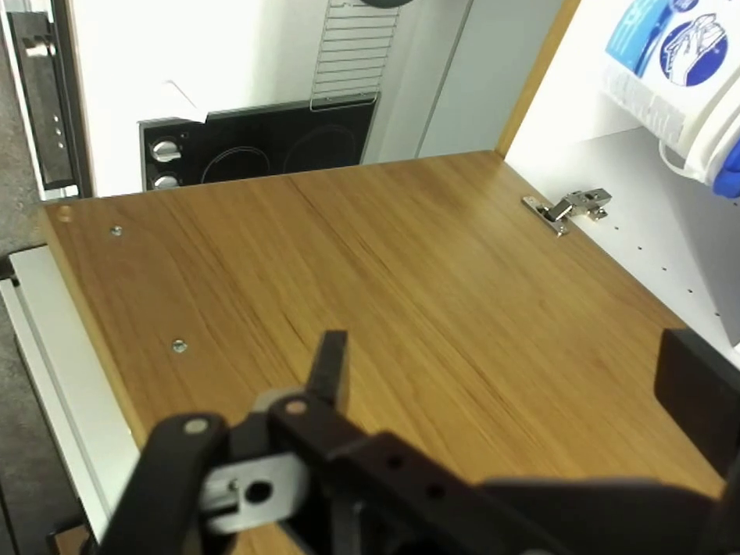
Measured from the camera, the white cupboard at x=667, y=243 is 62 centimeters away.
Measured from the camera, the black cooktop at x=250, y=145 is 117 centimeters away.
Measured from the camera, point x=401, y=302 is 42 centimeters away.
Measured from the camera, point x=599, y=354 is 45 centimeters away.
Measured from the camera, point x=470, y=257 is 49 centimeters away.
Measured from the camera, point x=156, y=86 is 97 centimeters away.
